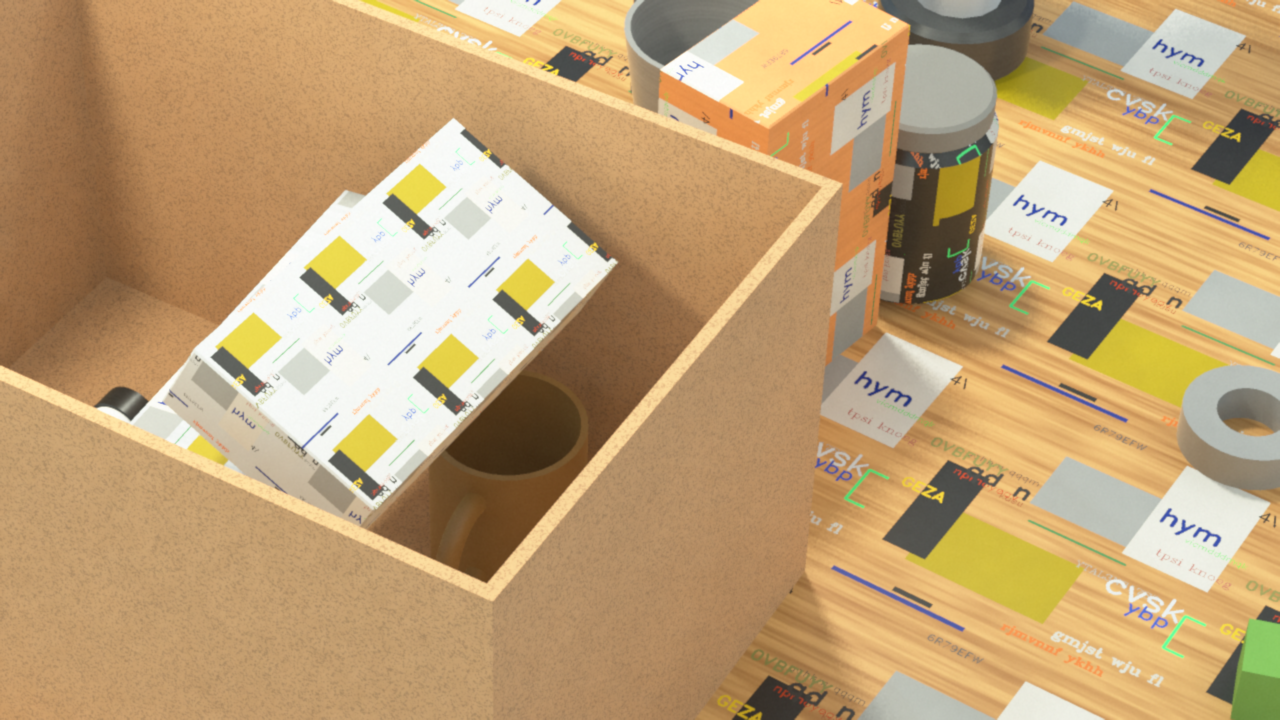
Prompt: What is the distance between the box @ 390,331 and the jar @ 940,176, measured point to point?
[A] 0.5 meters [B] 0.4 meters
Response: [B]

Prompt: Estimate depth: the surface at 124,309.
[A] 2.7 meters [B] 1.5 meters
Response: [B]

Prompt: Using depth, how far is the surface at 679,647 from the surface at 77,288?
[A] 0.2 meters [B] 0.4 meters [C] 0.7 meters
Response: [B]

